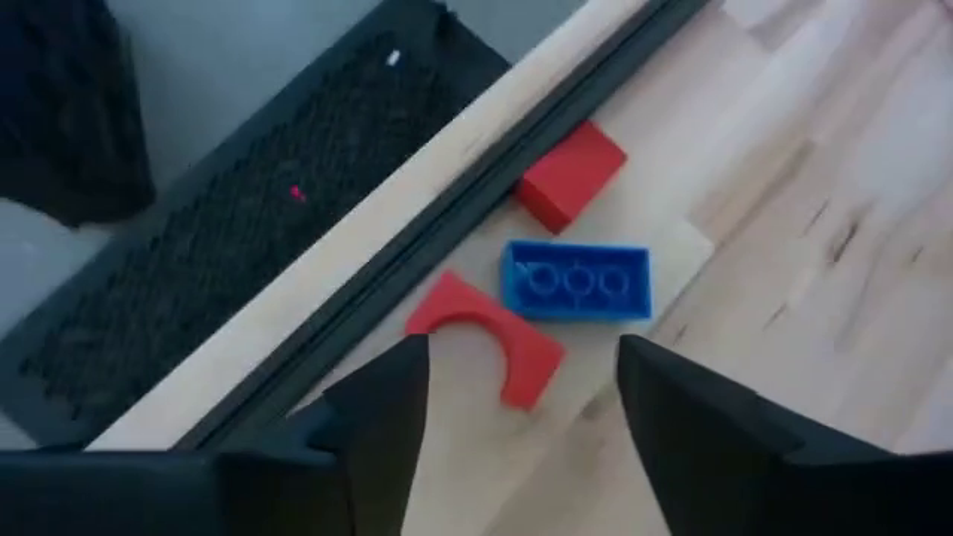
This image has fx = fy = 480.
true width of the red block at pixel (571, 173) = 2.8 centimeters.
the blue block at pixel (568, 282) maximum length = 6.7 centimeters.
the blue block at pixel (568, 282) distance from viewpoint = 21.5 centimeters.
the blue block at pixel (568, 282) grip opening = 3.3 centimeters.
